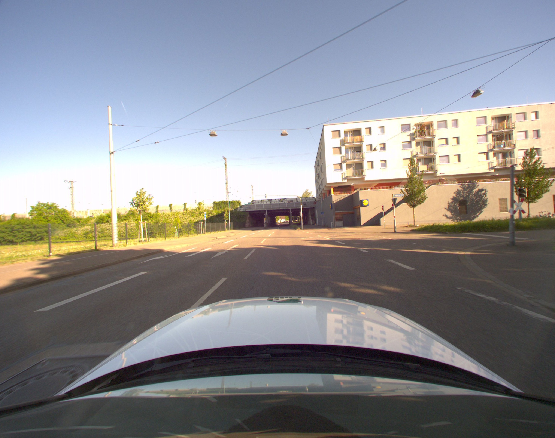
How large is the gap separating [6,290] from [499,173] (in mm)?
51158

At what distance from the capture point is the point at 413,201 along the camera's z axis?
88.4 ft

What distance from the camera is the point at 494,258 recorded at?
694 centimetres

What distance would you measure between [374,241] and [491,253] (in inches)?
214

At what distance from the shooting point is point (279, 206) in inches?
2638

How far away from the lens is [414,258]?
7.63 m

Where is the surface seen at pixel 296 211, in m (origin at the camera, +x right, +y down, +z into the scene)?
(5.35, -2.14, 71.97)

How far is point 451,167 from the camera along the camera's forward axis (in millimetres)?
33046

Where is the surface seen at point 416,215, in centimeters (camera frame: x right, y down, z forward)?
(1954, -38, 3013)

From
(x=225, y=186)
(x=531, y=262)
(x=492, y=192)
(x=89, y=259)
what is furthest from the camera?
(x=225, y=186)

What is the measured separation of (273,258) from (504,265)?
287 inches

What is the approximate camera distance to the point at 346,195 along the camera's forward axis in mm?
36233

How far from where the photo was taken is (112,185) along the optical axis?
1495 centimetres

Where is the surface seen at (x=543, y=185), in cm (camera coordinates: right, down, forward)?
(3234, -396, 2558)

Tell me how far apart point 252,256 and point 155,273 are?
12.1 ft

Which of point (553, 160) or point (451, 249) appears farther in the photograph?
point (553, 160)

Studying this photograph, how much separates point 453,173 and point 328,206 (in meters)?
20.0

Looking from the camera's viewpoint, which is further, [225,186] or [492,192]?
[225,186]

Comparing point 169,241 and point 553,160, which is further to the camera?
point 553,160

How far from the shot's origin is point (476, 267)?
6.20 metres

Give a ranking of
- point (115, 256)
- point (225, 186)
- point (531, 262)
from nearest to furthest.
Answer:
point (531, 262)
point (115, 256)
point (225, 186)

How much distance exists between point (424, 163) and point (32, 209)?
10189 cm

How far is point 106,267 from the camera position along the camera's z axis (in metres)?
8.88
